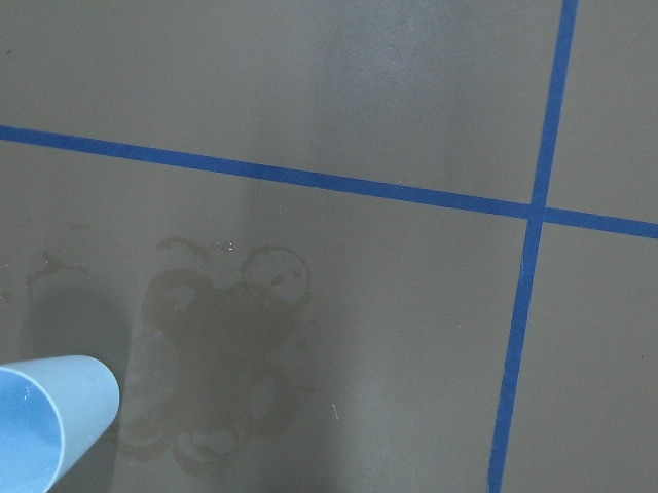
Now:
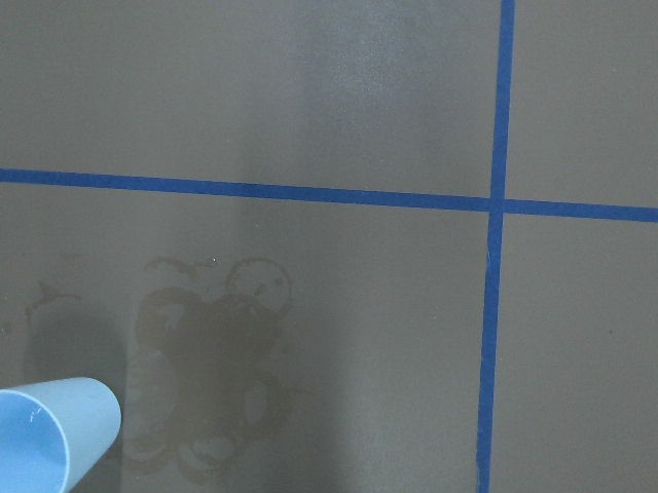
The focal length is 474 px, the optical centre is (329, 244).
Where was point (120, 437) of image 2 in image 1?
[117, 420]
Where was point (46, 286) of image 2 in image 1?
[51, 255]
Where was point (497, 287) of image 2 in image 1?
[527, 299]
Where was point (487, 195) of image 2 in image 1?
[528, 201]
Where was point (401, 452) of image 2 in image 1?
[410, 462]
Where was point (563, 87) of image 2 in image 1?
[620, 93]
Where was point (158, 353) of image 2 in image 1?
[164, 337]
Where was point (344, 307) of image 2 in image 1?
[364, 306]
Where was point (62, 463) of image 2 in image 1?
[56, 446]
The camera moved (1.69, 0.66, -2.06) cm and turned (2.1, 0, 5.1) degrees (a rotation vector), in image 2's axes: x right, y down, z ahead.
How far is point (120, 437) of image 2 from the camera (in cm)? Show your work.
Match in image 1: (117, 420)
Lens distortion: small
Without the rotation = (117, 420) rotated by (-2.1, 0, -5.1) degrees = (131, 459)
Shift in y = 459 - 437 = 22 px
Pixels from centre = 459 - 244 = 215 px
Depth = (focal length × move down - pixels from centre × move ahead) / shift = (474 × 0.66 - 215 × (-2.06)) / 22 = (312.84 - (-442.9)) / 22 = 755.74 / 22 = 34.4 cm
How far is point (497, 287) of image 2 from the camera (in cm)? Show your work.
Match in image 1: (527, 299)
Lens distortion: small
Without the rotation = (527, 299) rotated by (-2.1, 0, -5.1) degrees = (533, 299)
Shift in x = 533 - 497 = 36 px
Pixels from centre = 533 - 329 = 204 px
Depth = (focal length × move right - pixels from centre × move ahead) / shift = (474 × 1.69 - 204 × (-2.06)) / 36 = (801.06 - (-420.24)) / 36 = 1221.3 / 36 = 33.9 cm
